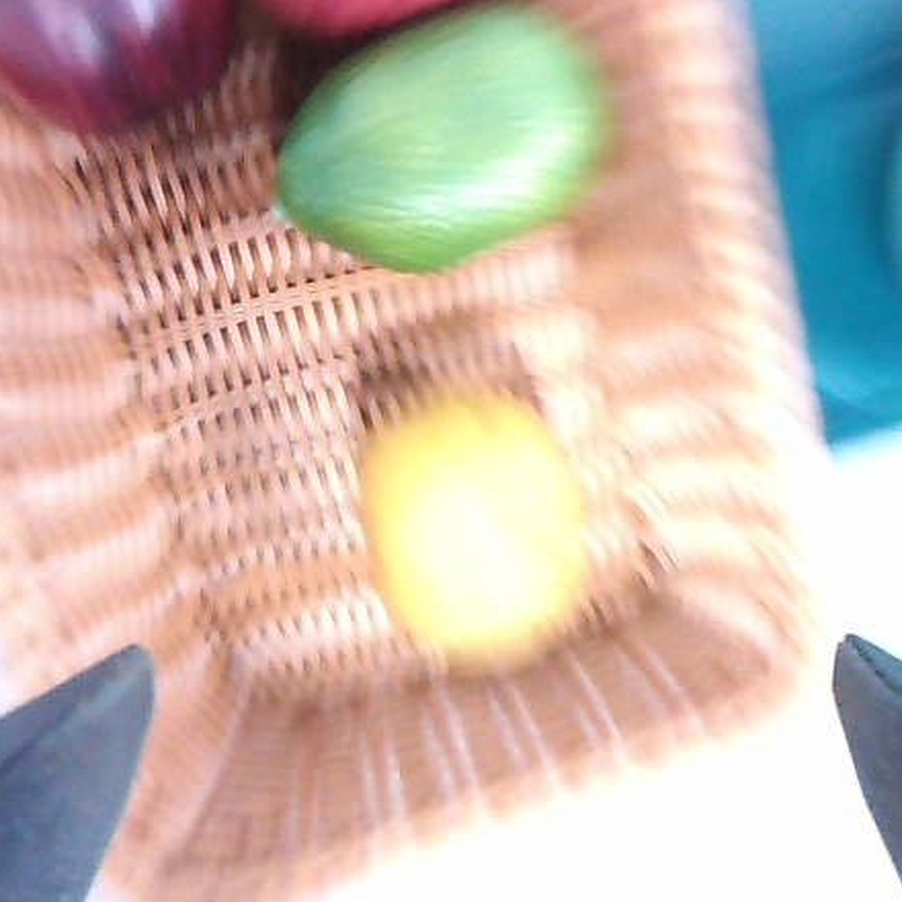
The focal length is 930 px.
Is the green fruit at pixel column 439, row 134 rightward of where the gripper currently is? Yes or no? No
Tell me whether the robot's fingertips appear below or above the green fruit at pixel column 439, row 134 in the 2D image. Below
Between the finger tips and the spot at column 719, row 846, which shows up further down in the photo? The spot at column 719, row 846
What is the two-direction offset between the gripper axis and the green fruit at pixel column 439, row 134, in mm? left: 15, up: 62
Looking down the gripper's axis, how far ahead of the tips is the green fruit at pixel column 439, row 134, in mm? 129
